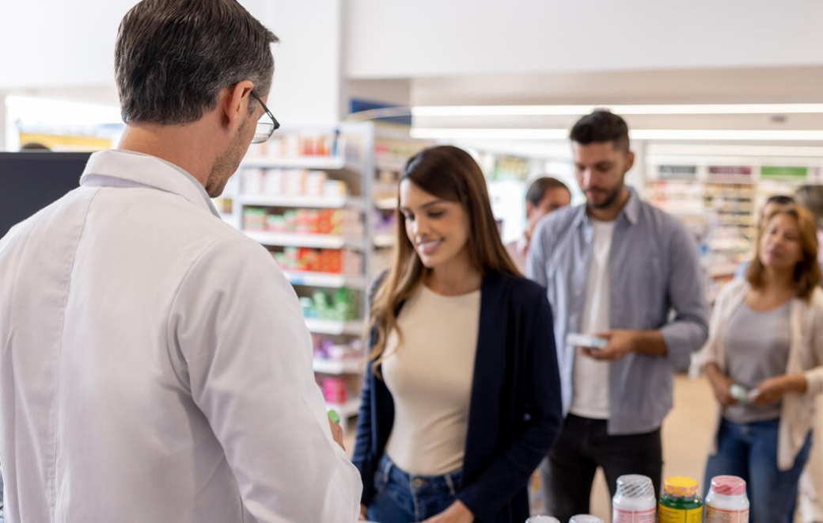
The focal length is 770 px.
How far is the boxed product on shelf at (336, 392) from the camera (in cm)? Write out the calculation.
Opposite edges: (334, 377), (334, 404)
Actual size ~ 22.0 cm
Apparent size = 404 - 377 = 27 px
Distance from the camera = focal length * actual size / apparent size = 770 * 22.0 / 27 = 627.4 cm
